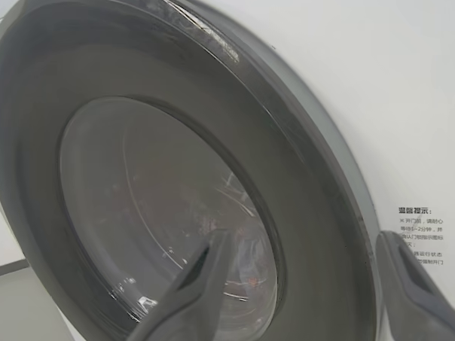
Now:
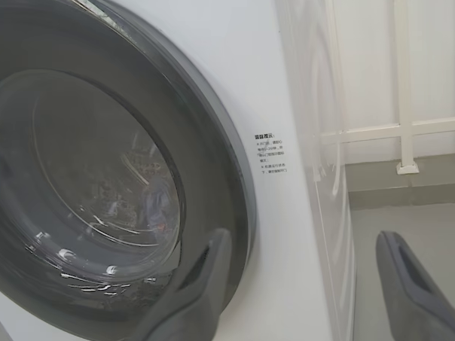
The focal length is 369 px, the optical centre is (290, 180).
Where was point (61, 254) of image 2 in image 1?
[141, 302]
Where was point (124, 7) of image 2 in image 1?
[224, 14]
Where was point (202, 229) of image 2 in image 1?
[308, 325]
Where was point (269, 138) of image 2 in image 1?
[422, 214]
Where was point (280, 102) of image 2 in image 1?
[450, 162]
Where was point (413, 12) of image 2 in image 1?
out of view
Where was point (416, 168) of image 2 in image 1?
out of view
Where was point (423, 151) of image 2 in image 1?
out of view
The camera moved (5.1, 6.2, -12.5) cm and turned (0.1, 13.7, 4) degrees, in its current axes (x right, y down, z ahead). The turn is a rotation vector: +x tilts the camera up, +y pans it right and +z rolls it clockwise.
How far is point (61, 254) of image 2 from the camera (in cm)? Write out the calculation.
In image 1: (141, 302)
Lens distortion: small
With the camera's turn undone = (141, 302) rotated by (-0.1, -13.7, -4) degrees = (36, 334)
Shift in y = 334 - 254 = 80 px
Pixels from centre = 334 - 180 = 154 px
Depth = (focal length * move down - pixels from centre * move ahead) / shift = (369 * 6.2 - 154 * (-12.5)) / 80 = (2287.8 - (-1925)) / 80 = 4212.8 / 80 = 52.7 cm
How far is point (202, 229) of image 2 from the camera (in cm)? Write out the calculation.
In image 1: (308, 325)
Lens distortion: small
With the camera's turn undone = (308, 325) rotated by (-0.1, -13.7, -4) degrees = (229, 329)
Shift in y = 329 - 229 = 100 px
Pixels from centre = 329 - 180 = 149 px
Depth = (focal length * move down - pixels from centre * move ahead) / shift = (369 * 6.2 - 149 * (-12.5)) / 100 = (2287.8 - (-1862.5)) / 100 = 4150.3 / 100 = 41.5 cm
